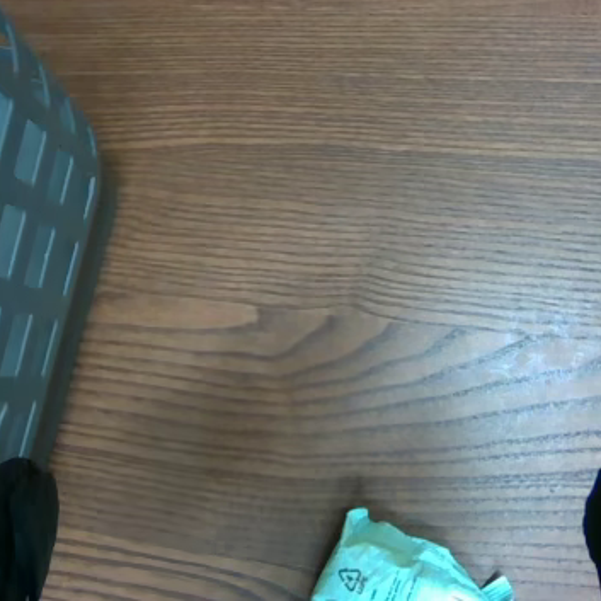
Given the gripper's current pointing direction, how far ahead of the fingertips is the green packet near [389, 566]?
About 0.088 metres, forward only.
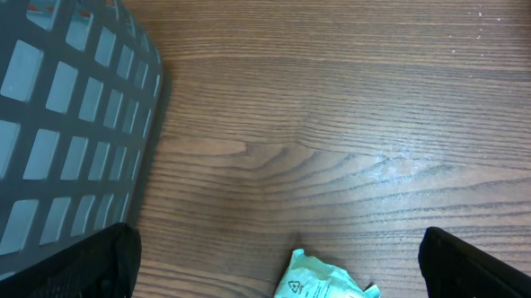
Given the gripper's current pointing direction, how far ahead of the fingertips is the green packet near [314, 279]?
About 0.088 metres, forward only.
